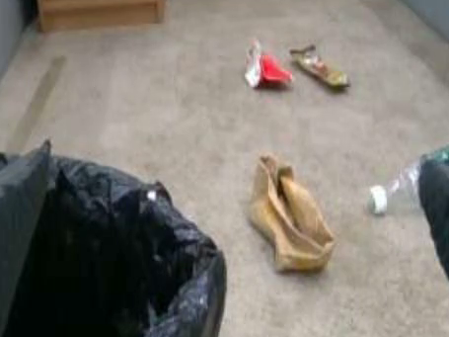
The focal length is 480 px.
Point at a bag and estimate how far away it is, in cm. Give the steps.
Pixel: (284, 210)
Edges: (259, 230), (314, 200)
Size in the image = sqrt((314 - 259)^2 + (230 - 200)^2) = 63 px
Physical size ≈ 9.1 cm
Depth = focal length * physical size / size in the image = 480 * 9.1 / 63 = 69.3 cm
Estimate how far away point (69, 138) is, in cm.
102.4
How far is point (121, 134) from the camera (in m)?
1.018
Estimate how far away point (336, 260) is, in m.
0.694
